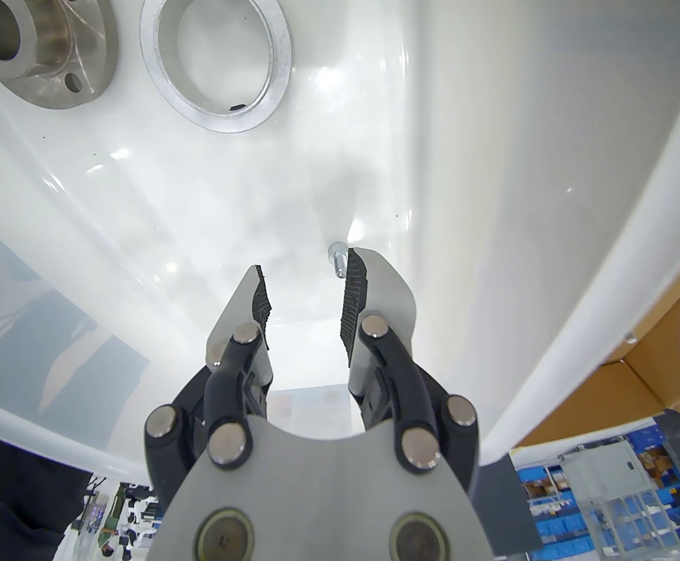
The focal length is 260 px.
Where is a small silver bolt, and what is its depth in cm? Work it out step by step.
Position in the image: (338, 261)
Edges: (338, 241), (338, 277)
Apparent size = 277 - 241 = 36 px
True size ≈ 2.1 cm
Depth = focal length · true size / apparent size = 260 · 2.1 / 36 = 15.2 cm
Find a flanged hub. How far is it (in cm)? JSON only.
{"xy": [58, 64], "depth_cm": 7.9}
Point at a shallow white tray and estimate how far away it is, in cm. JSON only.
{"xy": [478, 212], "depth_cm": 13.4}
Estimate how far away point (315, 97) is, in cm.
10.0
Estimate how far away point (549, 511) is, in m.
4.428
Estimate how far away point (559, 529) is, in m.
4.017
